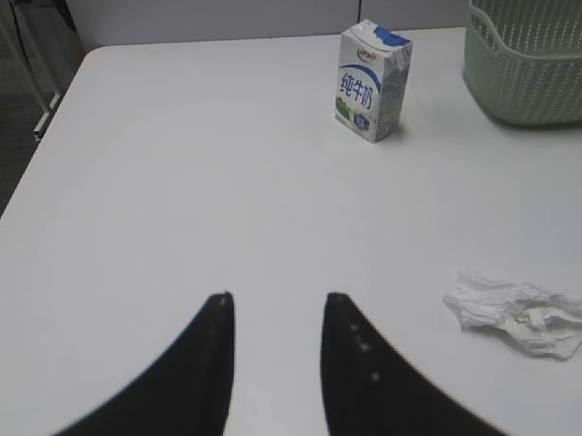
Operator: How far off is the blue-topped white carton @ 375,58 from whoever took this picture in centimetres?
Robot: 45.6 centimeters
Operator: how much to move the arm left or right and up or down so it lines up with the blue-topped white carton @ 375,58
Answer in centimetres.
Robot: Right 9.5 centimeters, up 3.9 centimeters
